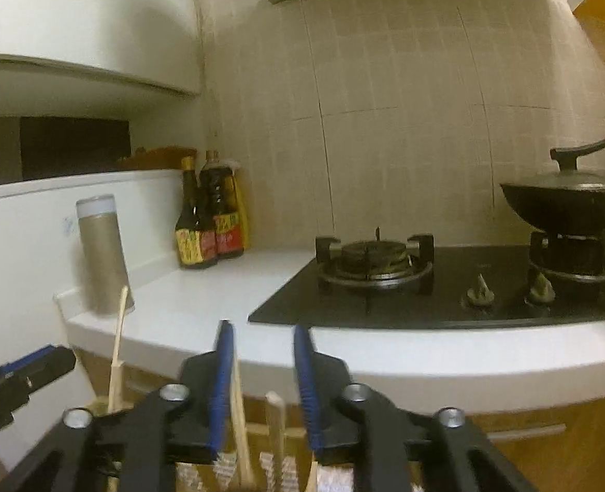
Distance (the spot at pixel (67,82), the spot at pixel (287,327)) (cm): 71.6
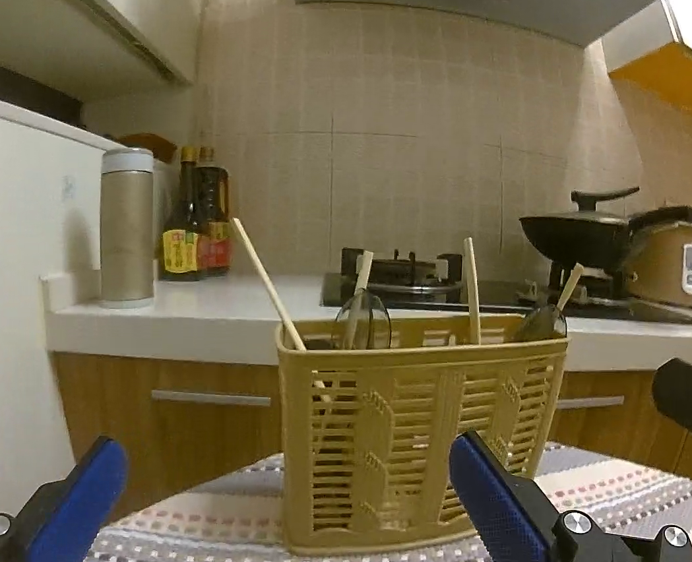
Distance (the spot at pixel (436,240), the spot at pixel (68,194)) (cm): 82.5
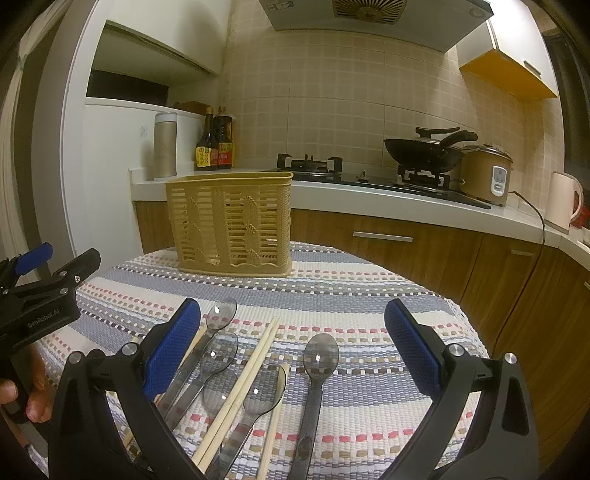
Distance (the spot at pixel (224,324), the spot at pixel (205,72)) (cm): 114.3
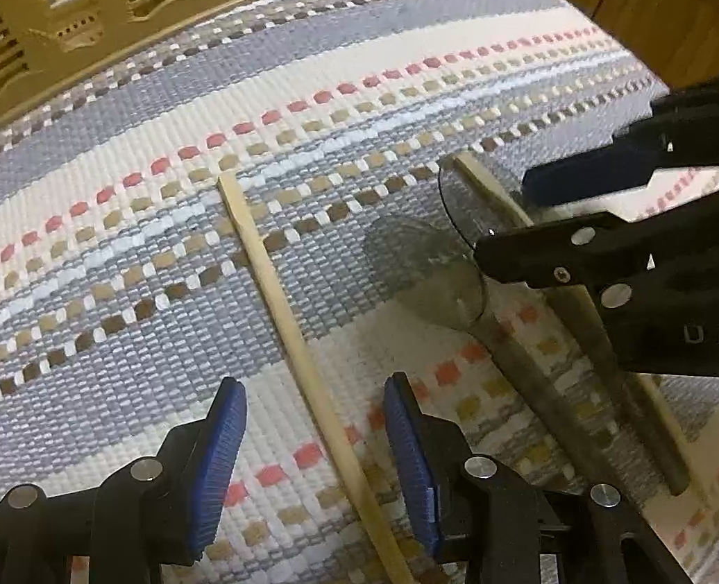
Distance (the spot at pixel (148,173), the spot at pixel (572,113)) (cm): 21.4
